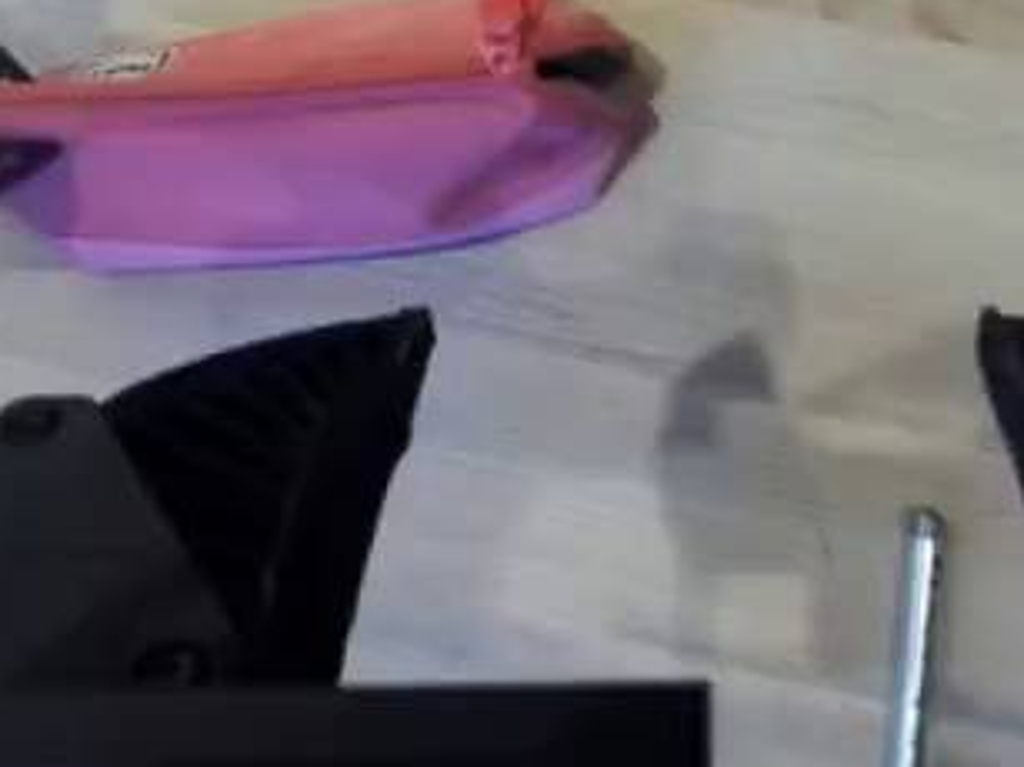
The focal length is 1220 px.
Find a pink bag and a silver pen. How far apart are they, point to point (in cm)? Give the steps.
Pink bag: pixel (388, 128), depth ~ 37.1 cm
Silver pen: pixel (922, 525), depth ~ 40.5 cm
Offset across the image ~ 21.2 cm
Depth offset = 40.5 - 37.1 = 3.4 cm
Total distance = sqrt(offset across the image**2 + depth offset**2) = sqrt(21.2**2 + 3.4**2) = 21.5 cm
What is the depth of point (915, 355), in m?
0.419
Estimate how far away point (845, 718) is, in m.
0.407
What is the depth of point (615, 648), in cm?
41.8
